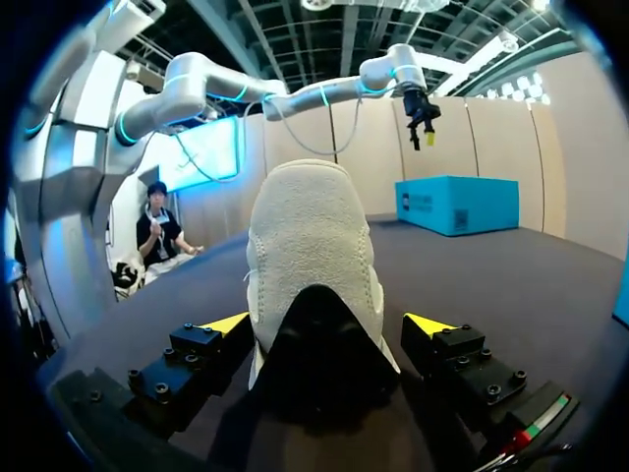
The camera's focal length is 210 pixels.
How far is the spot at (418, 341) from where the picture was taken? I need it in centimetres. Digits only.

8.6

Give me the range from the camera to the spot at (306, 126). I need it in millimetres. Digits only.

1639

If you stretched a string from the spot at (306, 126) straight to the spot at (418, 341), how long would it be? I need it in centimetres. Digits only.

190.7

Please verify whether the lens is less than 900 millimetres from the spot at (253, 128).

No

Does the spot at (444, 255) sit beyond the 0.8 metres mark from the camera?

No

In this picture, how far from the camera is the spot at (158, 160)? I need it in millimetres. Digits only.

1641

